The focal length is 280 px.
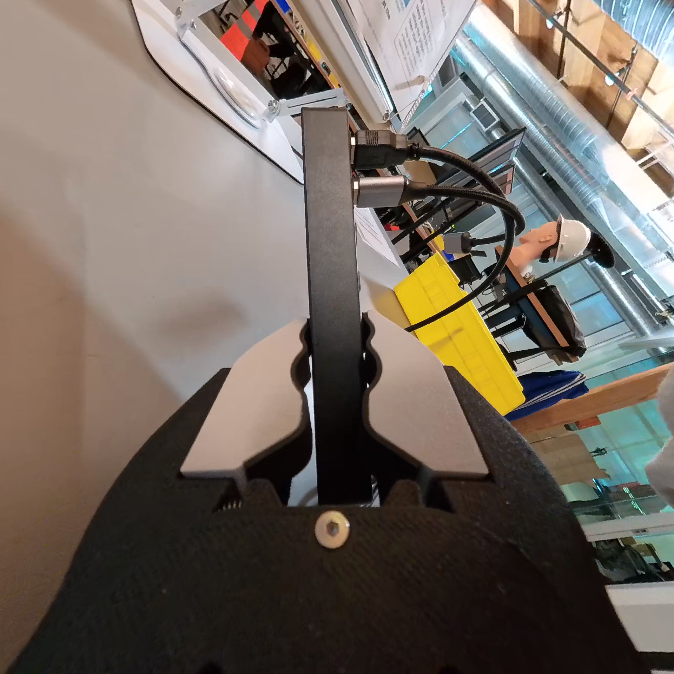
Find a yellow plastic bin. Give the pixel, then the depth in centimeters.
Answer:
(459, 339), 47.1 centimeters

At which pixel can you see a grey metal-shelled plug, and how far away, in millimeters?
[383, 190], 127 millimeters

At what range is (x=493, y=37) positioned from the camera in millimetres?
4445

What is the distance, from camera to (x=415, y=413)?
78mm

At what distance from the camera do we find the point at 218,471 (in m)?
0.064

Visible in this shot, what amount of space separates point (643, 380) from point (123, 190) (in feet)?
10.467

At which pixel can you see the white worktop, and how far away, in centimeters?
(127, 218), 15.2 centimeters

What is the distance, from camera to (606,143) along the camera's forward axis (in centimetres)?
370.7

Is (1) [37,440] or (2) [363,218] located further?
(2) [363,218]

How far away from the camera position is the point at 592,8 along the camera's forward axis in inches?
124.26

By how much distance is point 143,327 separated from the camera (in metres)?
0.129

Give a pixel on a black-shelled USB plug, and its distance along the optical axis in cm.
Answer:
[379,153], 13.0 cm

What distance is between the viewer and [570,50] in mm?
3769

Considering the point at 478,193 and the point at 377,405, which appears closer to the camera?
the point at 377,405

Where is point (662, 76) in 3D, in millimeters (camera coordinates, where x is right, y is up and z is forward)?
(3188, 2555, 2768)

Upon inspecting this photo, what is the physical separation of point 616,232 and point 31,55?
597.4 centimetres

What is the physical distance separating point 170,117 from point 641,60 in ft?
17.468

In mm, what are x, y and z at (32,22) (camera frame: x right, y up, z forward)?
(-178, 184, 165)

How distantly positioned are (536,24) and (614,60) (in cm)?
142.1

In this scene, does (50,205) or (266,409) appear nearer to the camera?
(266,409)

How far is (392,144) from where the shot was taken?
127mm
